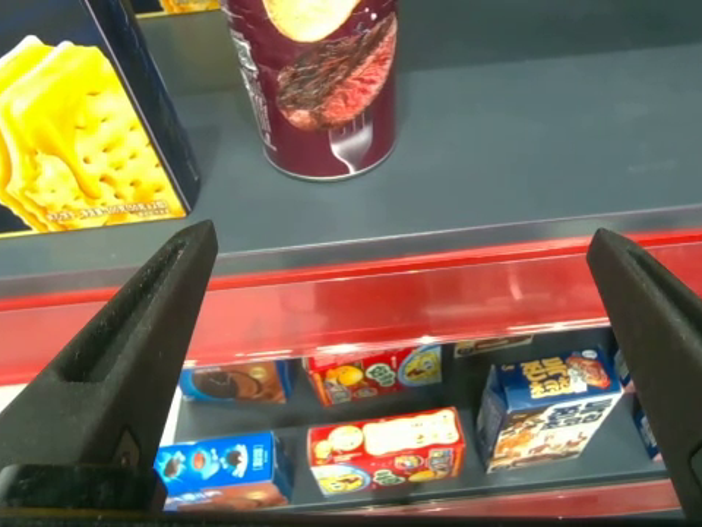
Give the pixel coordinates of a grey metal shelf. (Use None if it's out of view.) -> (555, 132)
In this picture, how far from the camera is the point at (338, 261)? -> The point at (338, 261) sits about 0.192 meters away.
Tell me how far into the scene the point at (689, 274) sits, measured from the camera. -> That's 0.192 meters.
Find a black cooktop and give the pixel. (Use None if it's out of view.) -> None
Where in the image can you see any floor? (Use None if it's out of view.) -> None
